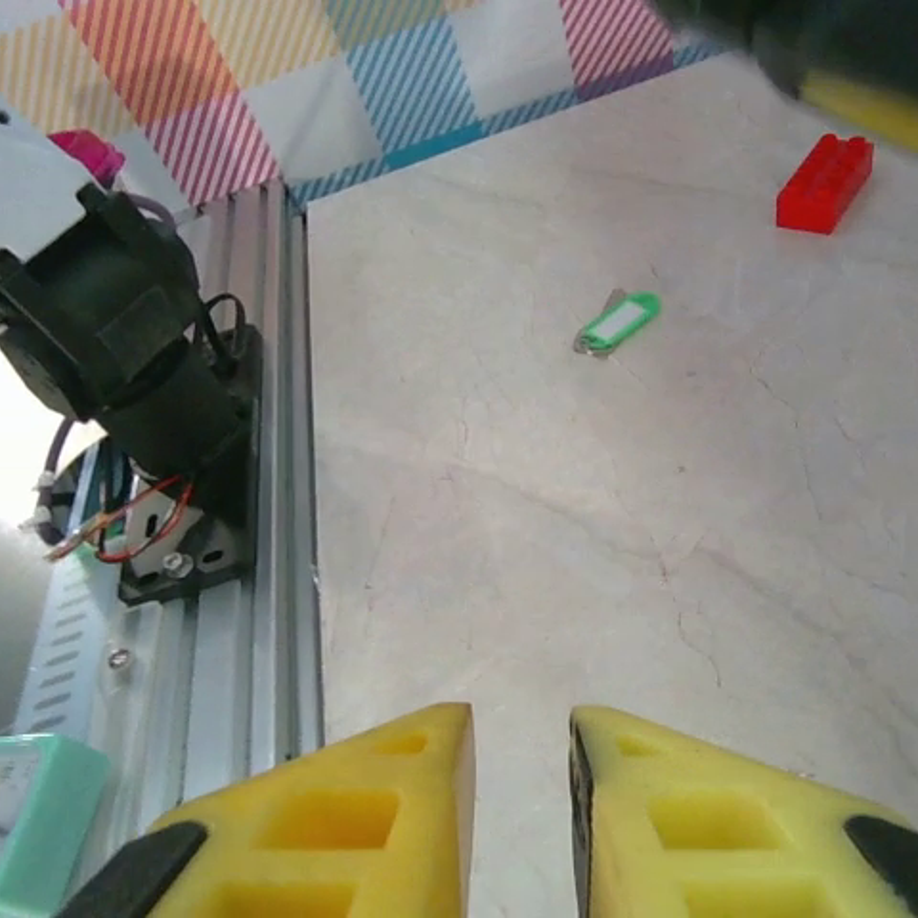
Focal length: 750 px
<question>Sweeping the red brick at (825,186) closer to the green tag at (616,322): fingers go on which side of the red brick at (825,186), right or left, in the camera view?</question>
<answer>Right</answer>
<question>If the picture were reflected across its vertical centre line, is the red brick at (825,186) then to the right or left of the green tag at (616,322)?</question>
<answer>Left</answer>
